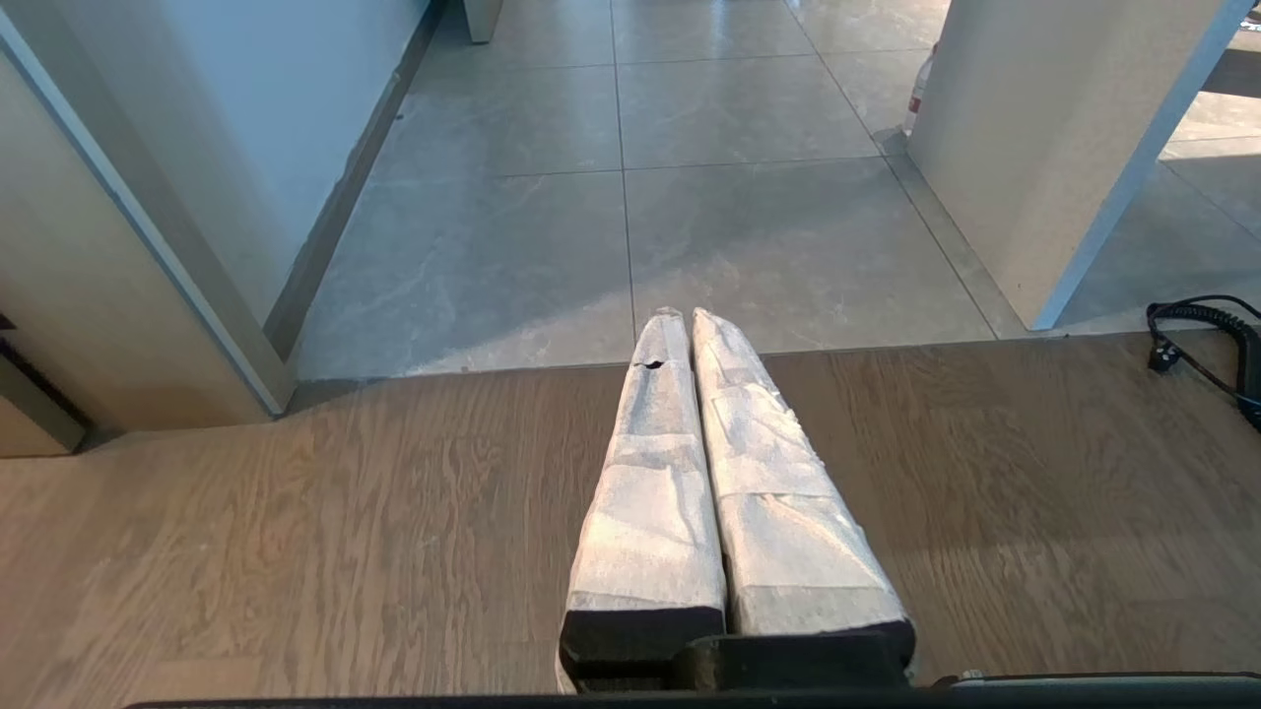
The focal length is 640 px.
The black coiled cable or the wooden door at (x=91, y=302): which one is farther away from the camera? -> the black coiled cable
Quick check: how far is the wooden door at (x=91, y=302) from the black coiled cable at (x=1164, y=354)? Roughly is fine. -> 152 centimeters
